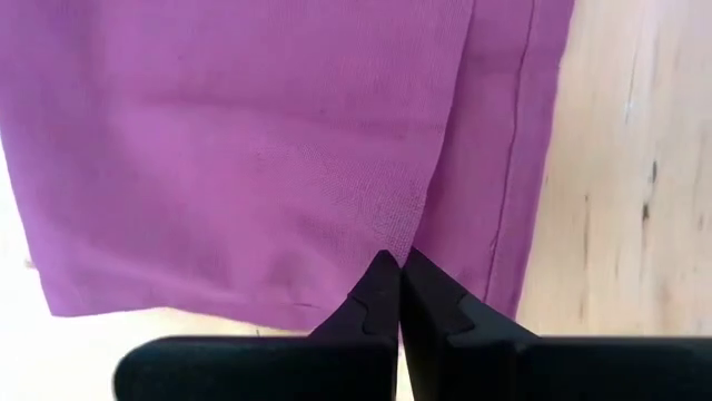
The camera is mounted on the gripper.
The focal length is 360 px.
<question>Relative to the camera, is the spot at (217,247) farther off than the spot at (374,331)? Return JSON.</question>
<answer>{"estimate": true}</answer>
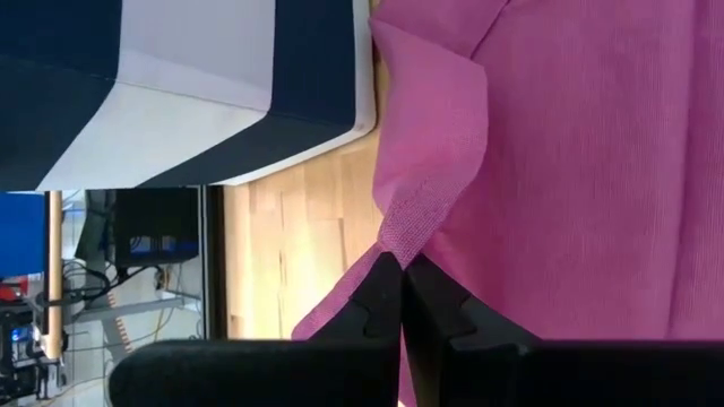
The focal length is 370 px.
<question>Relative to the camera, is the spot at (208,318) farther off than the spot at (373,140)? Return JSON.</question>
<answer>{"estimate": true}</answer>
